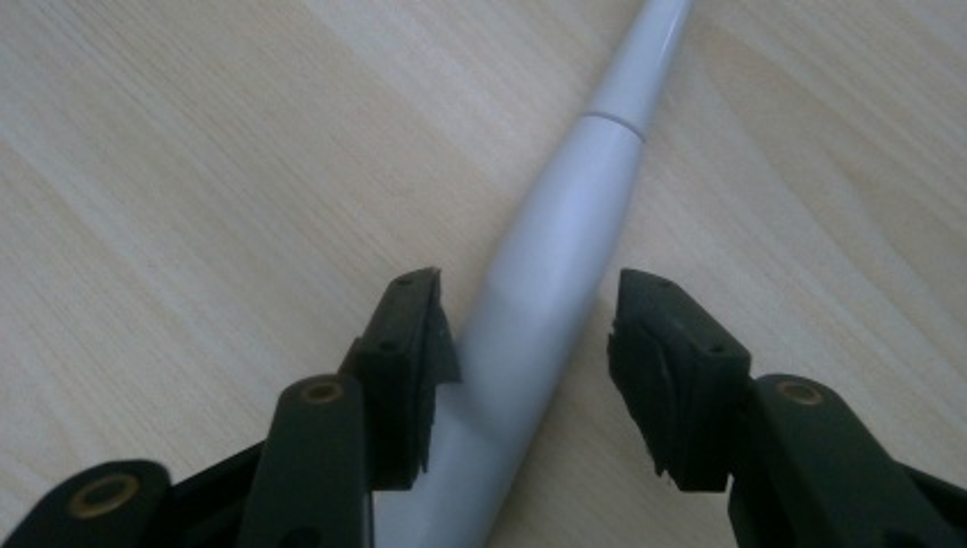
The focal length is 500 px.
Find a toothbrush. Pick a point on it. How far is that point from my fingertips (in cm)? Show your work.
Where the fingertips would meet: at (521, 302), depth ≈ 11.2 cm
Toothbrush: at (534, 300), depth ≈ 8.8 cm
Ahead = object depth − fingertip depth = 8.8 − 11.2 = -2.4 cm
Right of the fingertips ≈ 0.0 cm
Down from the fingertips ≈ -0.2 cm
Straight-line distance = √(ahead² + right² + down²) = √((-2.4)² + 0.0² + (-0.2)²) = 2.4 cm
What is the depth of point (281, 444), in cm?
5.7
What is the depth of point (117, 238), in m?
0.132
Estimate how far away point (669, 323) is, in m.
0.076
